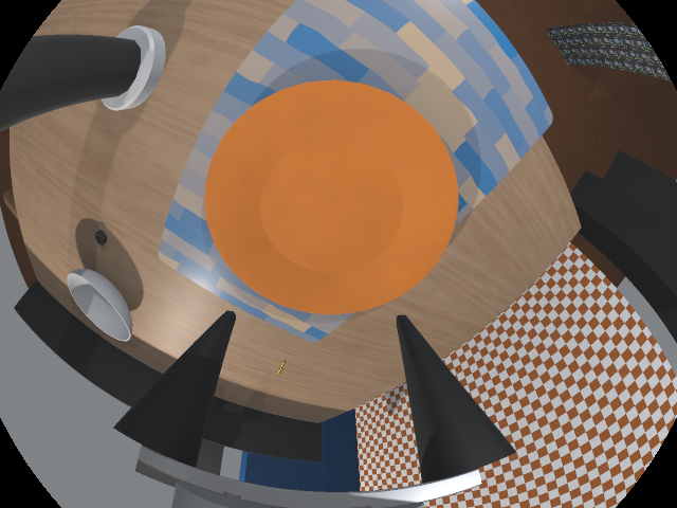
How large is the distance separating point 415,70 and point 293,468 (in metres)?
1.688

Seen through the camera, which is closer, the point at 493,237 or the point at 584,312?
the point at 493,237

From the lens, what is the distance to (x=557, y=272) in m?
0.367

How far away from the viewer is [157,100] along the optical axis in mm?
142

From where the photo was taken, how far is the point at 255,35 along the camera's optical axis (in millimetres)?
124

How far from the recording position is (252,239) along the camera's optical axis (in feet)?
0.737

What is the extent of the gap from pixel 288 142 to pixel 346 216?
8.7 cm

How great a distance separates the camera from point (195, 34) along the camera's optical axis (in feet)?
0.368

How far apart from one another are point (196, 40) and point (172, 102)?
63mm

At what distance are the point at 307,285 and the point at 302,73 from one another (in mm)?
212

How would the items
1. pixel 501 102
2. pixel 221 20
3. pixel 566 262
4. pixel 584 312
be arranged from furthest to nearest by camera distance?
pixel 566 262
pixel 584 312
pixel 501 102
pixel 221 20

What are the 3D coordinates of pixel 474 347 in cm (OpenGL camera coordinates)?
(34.9, -24.0, -49.7)

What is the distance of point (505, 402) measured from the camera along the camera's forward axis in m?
0.345

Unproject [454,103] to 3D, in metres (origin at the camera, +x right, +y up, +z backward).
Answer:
(0.103, 0.134, -0.160)

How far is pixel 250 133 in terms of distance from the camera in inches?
6.33

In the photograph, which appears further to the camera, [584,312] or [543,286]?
[543,286]

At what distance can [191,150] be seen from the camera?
0.580 feet
